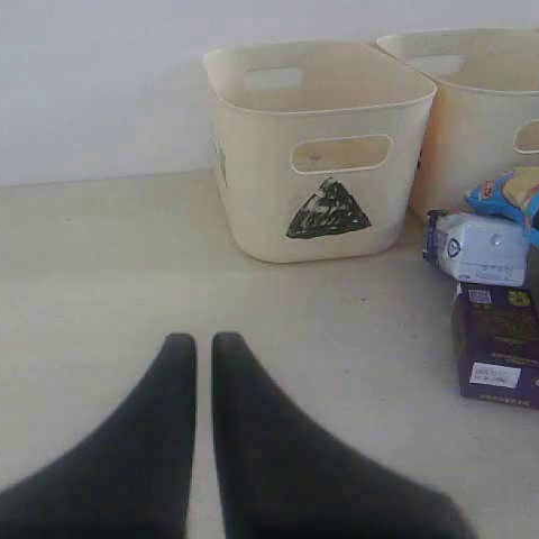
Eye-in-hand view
Q: What's the camera depth reading for the purple box seen at 503,343? (in cm)
A: 34.4
Q: Quick check: width of the small white-blue box seen at 477,247? (in cm)
A: 4.6
